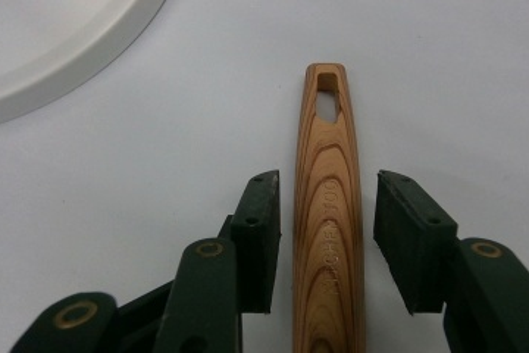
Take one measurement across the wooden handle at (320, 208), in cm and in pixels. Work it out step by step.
True span ≈ 2.0 cm
Edge pixels: (294, 208), (360, 208)
Span in pixels = 360 − 294 = 66 px
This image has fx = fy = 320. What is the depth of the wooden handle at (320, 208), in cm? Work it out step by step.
Distance = focal length × true span / span in pixels = 320 × 2.0 / 66 = 9.7 cm
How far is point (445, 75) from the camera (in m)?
0.138
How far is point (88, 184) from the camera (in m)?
0.127
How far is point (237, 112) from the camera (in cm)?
13.4
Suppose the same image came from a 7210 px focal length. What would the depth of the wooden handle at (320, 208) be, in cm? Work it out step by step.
Distance = focal length × true span / span in pixels = 7210 × 2.0 / 66 = 218.5 cm
